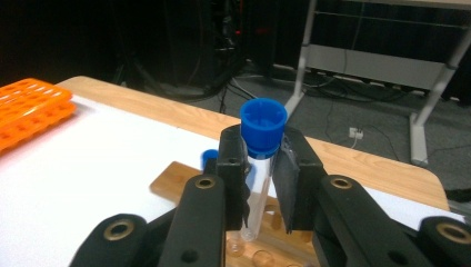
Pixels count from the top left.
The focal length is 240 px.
Q: Tell me how wide the cap at (263, 115) is. (in m)
A: Side to side, the width of the cap at (263, 115) is about 0.015 metres.
Q: Can you estimate how far the orange rack at (34, 104) is from the cap at (263, 115)? (in m)
A: The orange rack at (34, 104) lies at a distance from the cap at (263, 115) of about 0.443 metres.
Q: Looking at this photo, what's the depth of the orange rack? (in m)
A: From the lens, the orange rack is about 0.383 metres away.
Q: Looking at this picture, how long is the cap at (263, 115)? (in m)
A: Judging from the image, the cap at (263, 115) is about 0.022 metres long.
